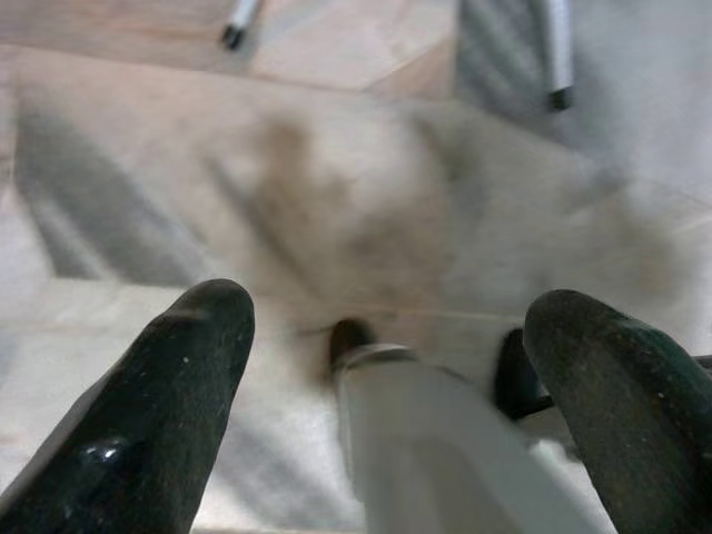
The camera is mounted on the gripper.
> Estimate depth: the surface at (471, 21). A rough figure will do. Spell it out.
sixty-eight centimetres
> Which is nearer to the camera, would you say: the surface at (541, 359) or the surface at (327, 342)?
the surface at (541, 359)
> Say the depth of the surface at (603, 448). A rough figure will do. Spell it out.
eight centimetres
> Compared with the surface at (624, 494), is the surface at (322, 497) farther from the camera? Answer yes or no.
yes
> How far away from the viewer does the surface at (277, 115) sit? A rough figure will do. Spell it out.
sixty-four centimetres
